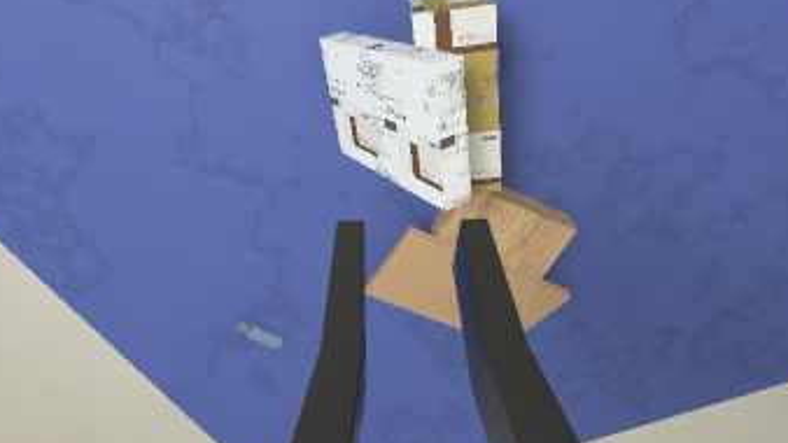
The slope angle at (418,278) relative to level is 18°.
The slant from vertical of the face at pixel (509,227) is 90°.
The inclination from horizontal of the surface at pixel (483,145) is 0°.
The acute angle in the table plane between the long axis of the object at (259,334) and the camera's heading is 60°.
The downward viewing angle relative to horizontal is 59°.
